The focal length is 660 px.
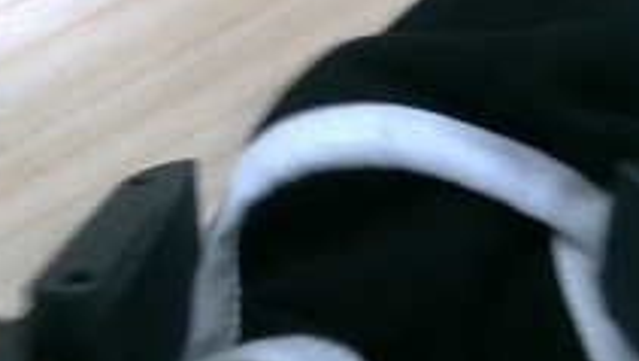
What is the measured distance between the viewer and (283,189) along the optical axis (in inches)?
3.83

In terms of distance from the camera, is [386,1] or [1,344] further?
[386,1]

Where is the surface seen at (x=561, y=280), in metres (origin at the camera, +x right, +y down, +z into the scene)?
(0.035, 0.014, 0.092)

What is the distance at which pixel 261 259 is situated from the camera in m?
0.10

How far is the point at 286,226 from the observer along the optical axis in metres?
0.10

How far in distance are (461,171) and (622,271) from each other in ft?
0.09

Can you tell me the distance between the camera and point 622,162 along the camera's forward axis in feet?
0.32

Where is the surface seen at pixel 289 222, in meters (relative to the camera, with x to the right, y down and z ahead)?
(-0.004, 0.006, 0.097)

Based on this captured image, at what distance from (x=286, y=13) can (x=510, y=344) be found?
8.1cm

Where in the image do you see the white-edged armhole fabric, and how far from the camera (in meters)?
[392, 138], 0.098 meters

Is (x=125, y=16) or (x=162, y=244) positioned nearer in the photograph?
(x=162, y=244)

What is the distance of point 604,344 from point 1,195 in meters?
0.10

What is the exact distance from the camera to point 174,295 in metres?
0.08

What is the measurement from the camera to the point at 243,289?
0.314ft

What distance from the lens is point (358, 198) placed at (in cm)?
9.8

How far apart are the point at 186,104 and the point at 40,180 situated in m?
0.03

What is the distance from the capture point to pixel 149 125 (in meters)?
0.13

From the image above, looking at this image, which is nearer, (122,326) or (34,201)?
(122,326)
